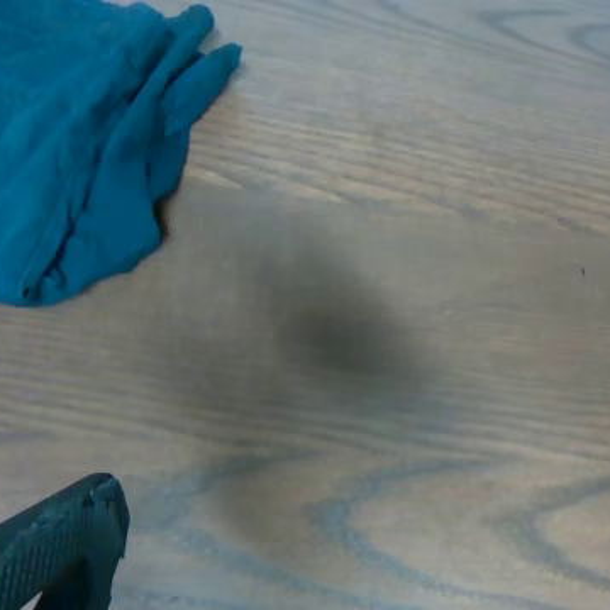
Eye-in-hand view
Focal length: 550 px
Along the tool axis, the navy cloth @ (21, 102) sits beyond the tool tip by twelve inches.
Before approaching the navy cloth, the arm must first move nine inches to the left and one inch up.
